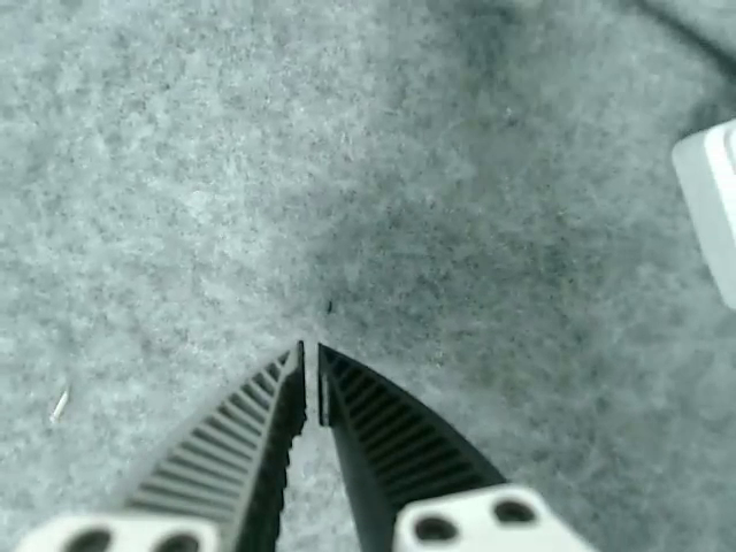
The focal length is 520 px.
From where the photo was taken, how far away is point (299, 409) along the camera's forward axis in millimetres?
112

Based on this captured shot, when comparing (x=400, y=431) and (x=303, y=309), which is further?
(x=303, y=309)

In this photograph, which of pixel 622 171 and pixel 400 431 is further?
pixel 622 171

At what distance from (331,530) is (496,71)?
139 millimetres

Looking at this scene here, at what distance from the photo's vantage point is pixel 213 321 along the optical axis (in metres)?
0.15

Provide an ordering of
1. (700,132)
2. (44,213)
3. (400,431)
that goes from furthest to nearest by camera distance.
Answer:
(44,213)
(700,132)
(400,431)

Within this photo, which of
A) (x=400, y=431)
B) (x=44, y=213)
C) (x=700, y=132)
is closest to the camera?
(x=400, y=431)

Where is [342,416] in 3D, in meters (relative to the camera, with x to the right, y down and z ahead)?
(-0.005, 0.028, 0.103)

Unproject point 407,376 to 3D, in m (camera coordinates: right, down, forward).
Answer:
(0.012, 0.029, 0.150)

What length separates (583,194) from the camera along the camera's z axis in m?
0.15

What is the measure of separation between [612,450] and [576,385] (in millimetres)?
21

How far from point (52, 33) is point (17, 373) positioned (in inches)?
3.93

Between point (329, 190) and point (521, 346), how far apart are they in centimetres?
7.1

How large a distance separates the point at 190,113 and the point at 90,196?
0.04 m

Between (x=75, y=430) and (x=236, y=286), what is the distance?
65 millimetres

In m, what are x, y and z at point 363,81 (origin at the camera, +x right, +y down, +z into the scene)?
(-0.001, -0.055, 0.147)

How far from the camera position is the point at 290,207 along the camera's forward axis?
5.87 inches

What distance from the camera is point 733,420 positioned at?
0.15m

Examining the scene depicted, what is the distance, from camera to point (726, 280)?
14.3cm

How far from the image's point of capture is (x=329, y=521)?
0.15 m

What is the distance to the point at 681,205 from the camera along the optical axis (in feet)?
0.47

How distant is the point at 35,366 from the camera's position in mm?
154
